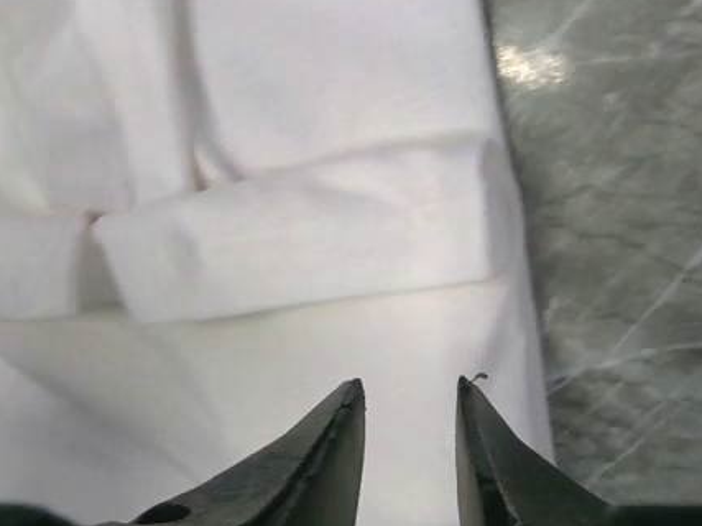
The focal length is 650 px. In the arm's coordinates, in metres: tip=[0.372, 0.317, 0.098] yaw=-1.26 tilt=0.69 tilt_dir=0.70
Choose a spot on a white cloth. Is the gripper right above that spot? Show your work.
White cloth: pixel (204, 158)
Where the gripper would land: (478, 327)
Error right in the image ≈ -0.101 m
Error up in the image ≈ 0.055 m
Image right, in the arm's axes = (cos(yaw), sin(yaw)) = (cos(-1.26), sin(-1.26)) = (0.306, -0.952)
Image up, in the arm's axes = (-sin(yaw), cos(yaw)) = (0.952, 0.306)
Move = error right * image right + error up * image up = -0.101 * (0.306, -0.952) + 0.055 * (0.952, 0.306) = (0.021, 0.113) m
Goal = tip + move = (0.372, 0.317) + (0.021, 0.113) = (0.393, 0.430) m
Distance to move = sqrt(0.021^2 + 0.113^2) = 0.115 m
Lined up (within 0.02 m)? 0.115 >= 0.02, so no
